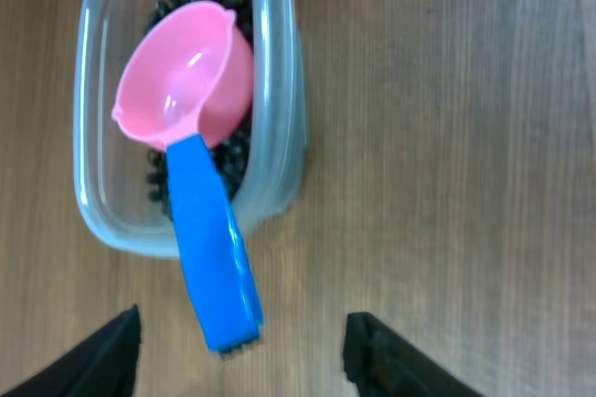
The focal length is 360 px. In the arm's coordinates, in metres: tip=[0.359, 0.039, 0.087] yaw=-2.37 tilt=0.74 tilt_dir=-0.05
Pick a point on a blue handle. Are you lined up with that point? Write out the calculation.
Blue handle: at (221, 285)
Spot straight below the gripper: (258, 324)
Gap right in the image ≈ -0.012 m
Gap up in the image ≈ 0.010 m
Image right, in the arm's axes = (cos(yaw), sin(yaw)) = (cos(-2.37), sin(-2.37)) = (-0.717, -0.697)
Image up, in the arm's axes = (-sin(yaw), cos(yaw)) = (0.697, -0.717)
Move = gap right · image right + gap up · image up = -0.012 · (-0.717, -0.697) + 0.010 · (0.697, -0.717) = (0.016, 0.001) m
Target = tip + move = (0.359, 0.039) + (0.016, 0.001) = (0.375, 0.040) m
Length of the move = √(0.016² + 0.001²) = 0.016 m
Lined up (within 0.02 m)? 0.016 < 0.02, so yes
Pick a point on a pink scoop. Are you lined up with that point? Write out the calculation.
Pink scoop: at (187, 83)
Spot straight below the gripper: (258, 324)
Gap right in the image ≈ -0.070 m
Gap up in the image ≈ 0.102 m
Image right, in the arm's axes = (cos(yaw), sin(yaw)) = (cos(-2.37), sin(-2.37)) = (-0.717, -0.697)
Image up, in the arm's axes = (-sin(yaw), cos(yaw)) = (0.697, -0.717)
Move = gap right · image right + gap up · image up = -0.070 · (-0.717, -0.697) + 0.102 · (0.697, -0.717) = (0.121, -0.024) m
Target = tip + move = (0.359, 0.039) + (0.121, -0.024) = (0.480, 0.015) m
Length of the move = √(0.121² + (-0.024)²) = 0.123 m
Lined up (within 0.02 m)? 0.123 ≥ 0.02, so no
